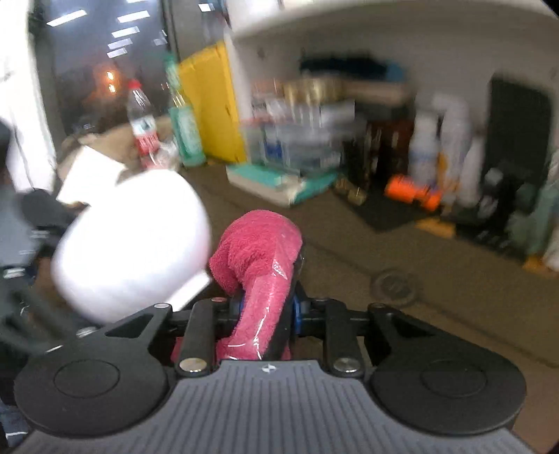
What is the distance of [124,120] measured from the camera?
1.834 feet

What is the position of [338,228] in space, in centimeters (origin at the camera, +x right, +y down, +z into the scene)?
(6.7, -0.4, 26.3)

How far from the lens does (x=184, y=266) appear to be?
14.8cm

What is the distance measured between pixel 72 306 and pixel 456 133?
1.258ft

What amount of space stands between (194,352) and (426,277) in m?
0.193

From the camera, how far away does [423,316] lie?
0.520 ft

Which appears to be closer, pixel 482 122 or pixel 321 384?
pixel 321 384

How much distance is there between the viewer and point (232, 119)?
15.85 inches

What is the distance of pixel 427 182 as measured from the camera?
0.956ft

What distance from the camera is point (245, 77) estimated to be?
364 millimetres

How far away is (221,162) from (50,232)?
15.23 inches

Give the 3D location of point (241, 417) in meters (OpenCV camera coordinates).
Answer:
(-0.006, 0.034, 0.041)

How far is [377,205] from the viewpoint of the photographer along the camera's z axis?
0.903ft

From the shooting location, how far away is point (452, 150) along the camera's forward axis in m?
0.245

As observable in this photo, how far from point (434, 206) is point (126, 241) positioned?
28.0cm

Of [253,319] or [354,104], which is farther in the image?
[354,104]

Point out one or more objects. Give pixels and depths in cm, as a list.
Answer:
- pink cloth (259, 258): 12.6 cm
- bowl (136, 244): 13.0 cm

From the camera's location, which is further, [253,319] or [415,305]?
[415,305]
